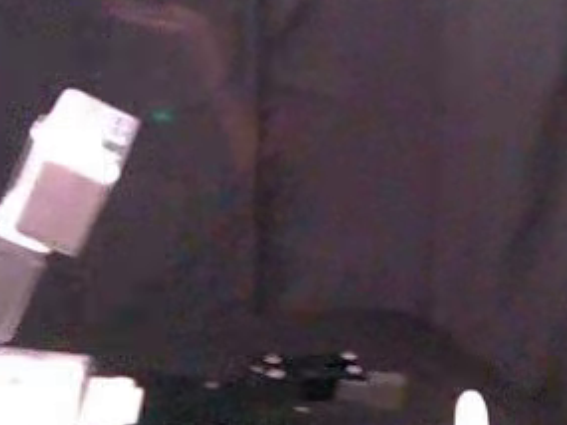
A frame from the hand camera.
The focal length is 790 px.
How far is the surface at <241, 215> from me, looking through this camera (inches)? Maybe 32.8 inches.
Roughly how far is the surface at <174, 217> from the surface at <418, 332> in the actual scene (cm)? Looks like 28.1 centimetres.
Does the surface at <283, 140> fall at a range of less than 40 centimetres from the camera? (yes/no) No
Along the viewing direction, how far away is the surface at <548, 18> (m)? The depth is 0.795 metres.
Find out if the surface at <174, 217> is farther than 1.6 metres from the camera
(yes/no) No
